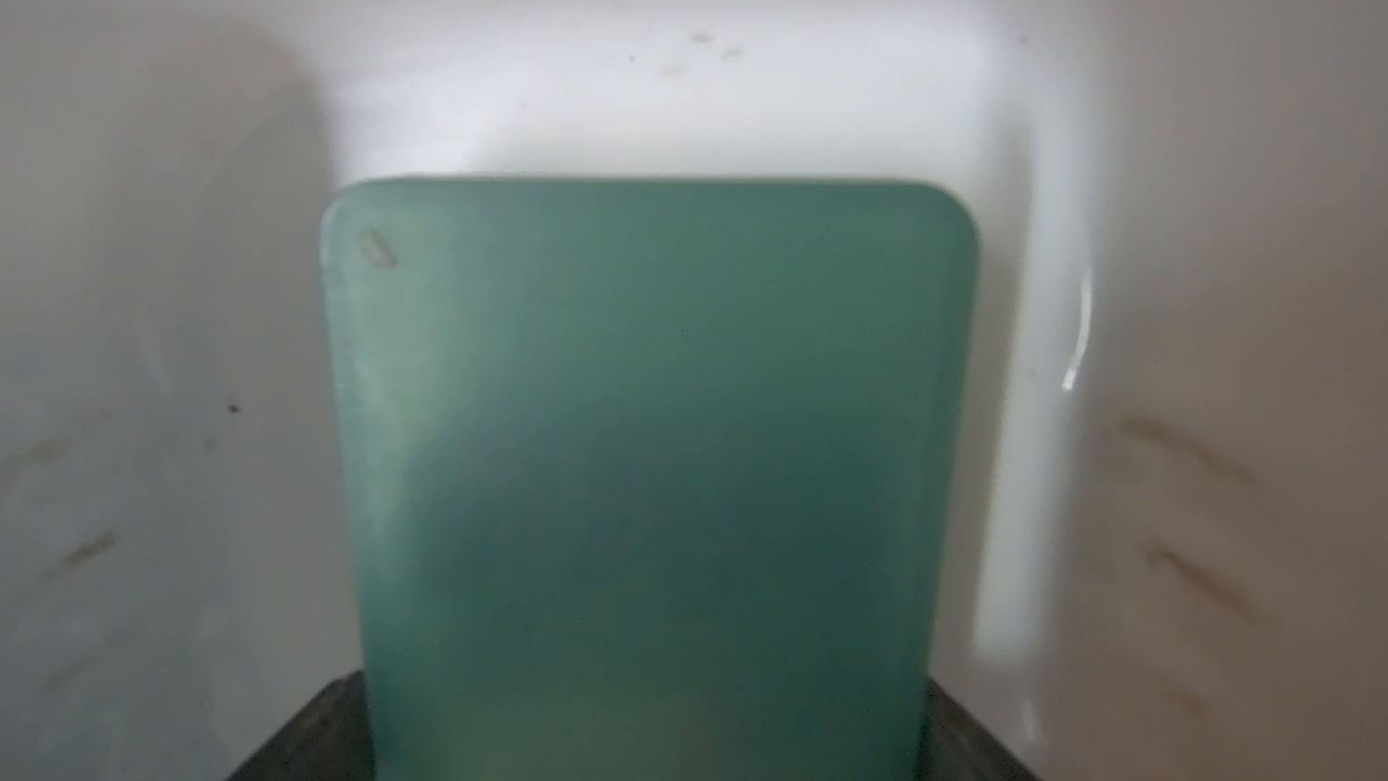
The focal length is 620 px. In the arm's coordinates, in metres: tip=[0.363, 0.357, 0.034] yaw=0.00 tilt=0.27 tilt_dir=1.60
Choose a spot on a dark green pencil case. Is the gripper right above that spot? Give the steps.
Dark green pencil case: at (652, 477)
Where the gripper would land: (637, 710)
Error right in the image ≈ 0.001 m
Error up in the image ≈ 0.041 m
Image right, in the arm's axes = (cos(yaw), sin(yaw)) = (cos(0.00), sin(0.00)) = (1.000, 0.000)
Image up, in the arm's axes = (-sin(yaw), cos(yaw)) = (0.000, 1.000)
Move = error right × image right + error up × image up = 0.001 × (1.000, 0.000) + 0.041 × (0.000, 1.000) = (0.001, 0.041) m
Target = tip + move = (0.363, 0.357) + (0.001, 0.041) = (0.364, 0.398) m
Distance to move = √(0.001² + 0.041²) = 0.041 m
Lined up (within 0.02 m)? 0.041 ≥ 0.02, so no
